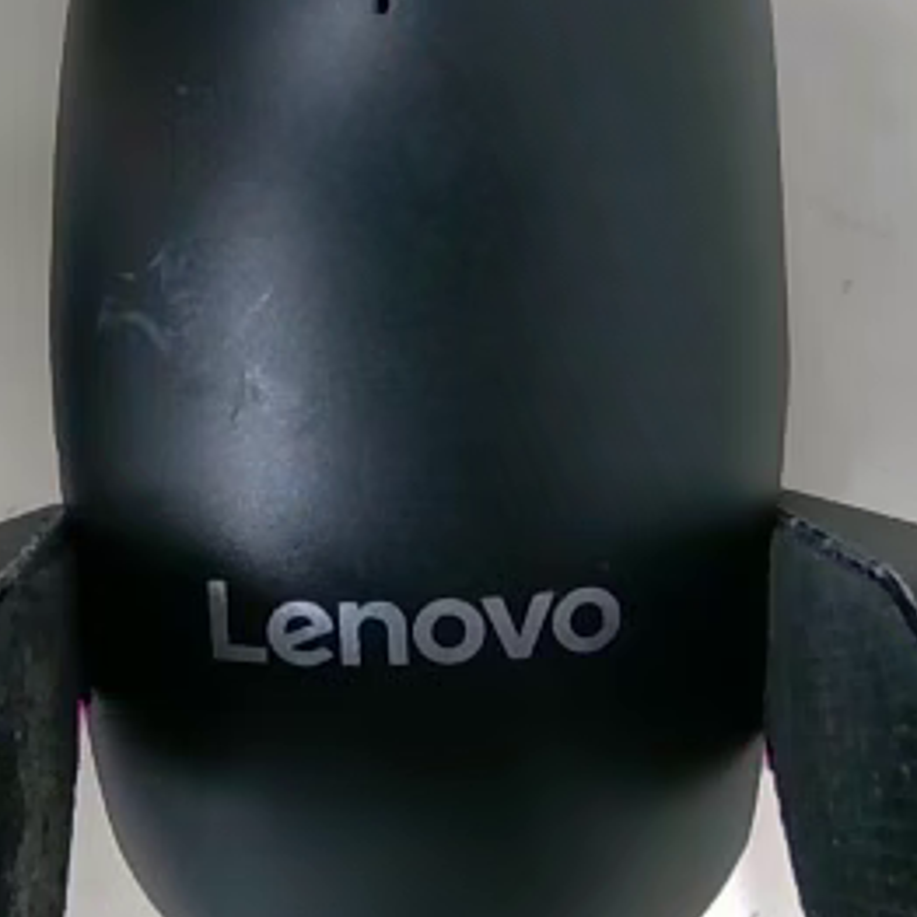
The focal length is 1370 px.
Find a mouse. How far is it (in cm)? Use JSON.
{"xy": [418, 323], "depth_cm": 8.5}
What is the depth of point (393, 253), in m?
0.086
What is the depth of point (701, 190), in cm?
8.9
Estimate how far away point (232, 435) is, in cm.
8.7
